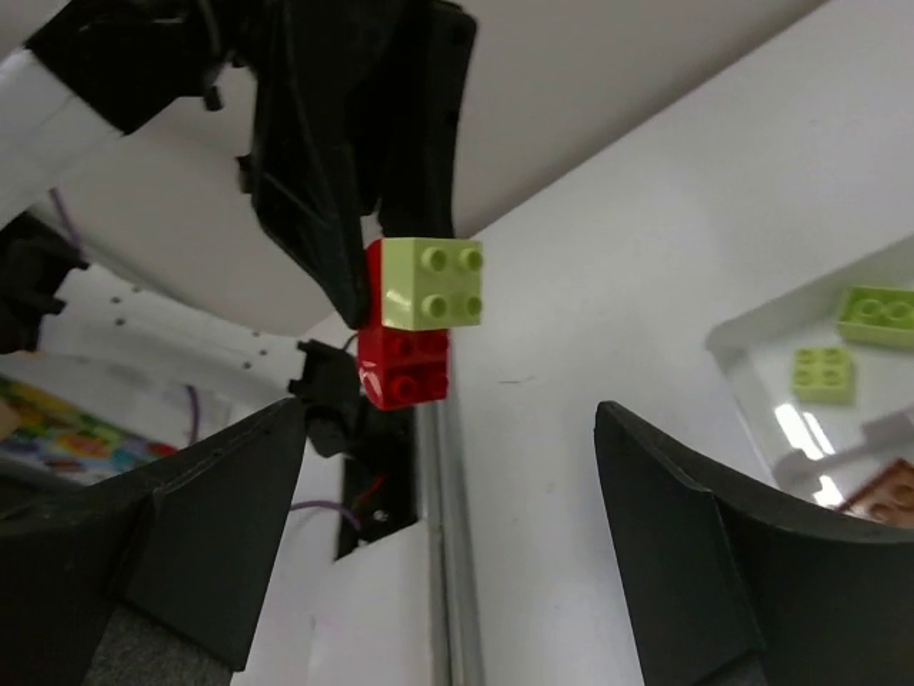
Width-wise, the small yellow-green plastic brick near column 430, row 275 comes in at 3.5 cm.
